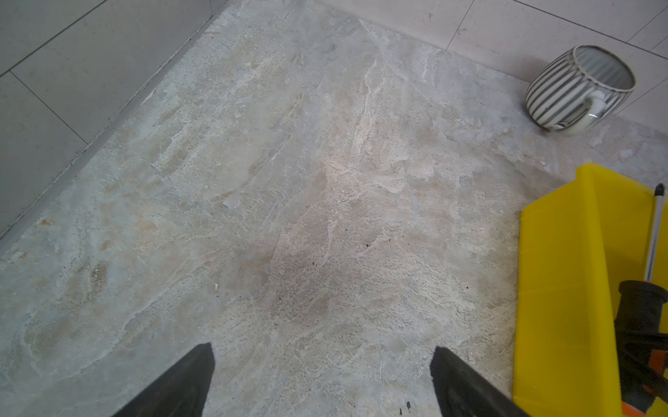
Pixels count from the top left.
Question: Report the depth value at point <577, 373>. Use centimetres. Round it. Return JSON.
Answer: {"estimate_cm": 16}

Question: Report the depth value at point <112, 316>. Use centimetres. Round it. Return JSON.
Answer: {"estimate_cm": 18}

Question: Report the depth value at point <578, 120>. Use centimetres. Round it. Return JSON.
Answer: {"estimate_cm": 28}

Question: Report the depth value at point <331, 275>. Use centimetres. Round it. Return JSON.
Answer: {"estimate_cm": 21}

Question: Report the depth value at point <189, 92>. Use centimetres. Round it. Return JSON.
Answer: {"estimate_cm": 27}

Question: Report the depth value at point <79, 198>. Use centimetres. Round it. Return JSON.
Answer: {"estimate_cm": 21}

